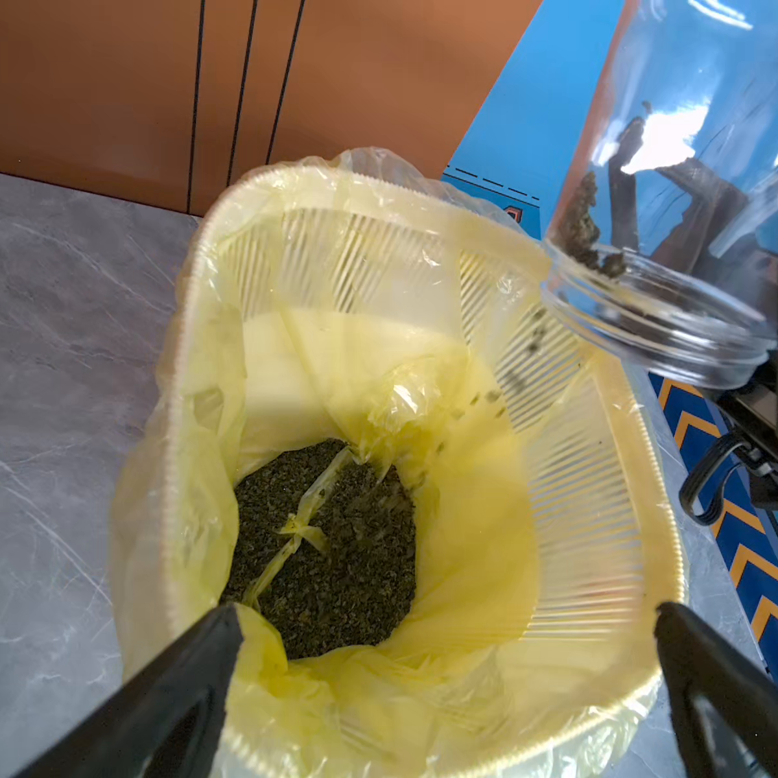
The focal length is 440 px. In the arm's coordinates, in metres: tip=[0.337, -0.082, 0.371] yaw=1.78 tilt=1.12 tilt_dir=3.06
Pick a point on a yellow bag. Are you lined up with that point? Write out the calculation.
Yellow bag: pixel (449, 416)
Spot straight below the gripper: (233, 667)
Offset right in the image ≈ 0.120 m
Offset up in the image ≈ 0.179 m
Image right, in the arm's axes = (cos(yaw), sin(yaw)) = (cos(1.78), sin(1.78)) = (-0.208, 0.978)
Image up, in the arm's axes = (-sin(yaw), cos(yaw)) = (-0.978, -0.208)
Move = offset right × image right + offset up × image up = 0.120 × (-0.208, 0.978) + 0.179 × (-0.978, -0.208) = (-0.200, 0.080) m
Target = tip + move = (0.337, -0.082) + (-0.200, 0.080) = (0.137, -0.002) m
Distance to move = √((-0.200)² + 0.080²) = 0.215 m
Lined up (within 0.02 m)? 0.215 ≥ 0.02, so no
